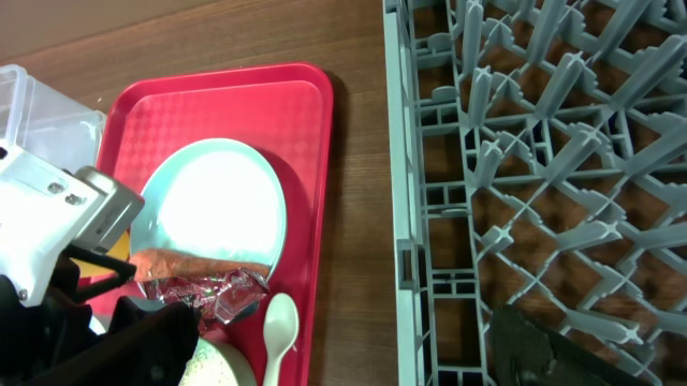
**After mirroring the image left-to-right, on which side of the gripper, left or right, would the red wrapper sit?**
Right.

**If the red wrapper slid a bit rightward in the camera's view, would the room between it and the gripper become smaller or larger?**
Smaller.

**Suppose a fan blew on the dishwasher rack near column 454, row 112 from the side that faces away from the centre of the picture. Which way would it get pushed, right or left?**
Left.

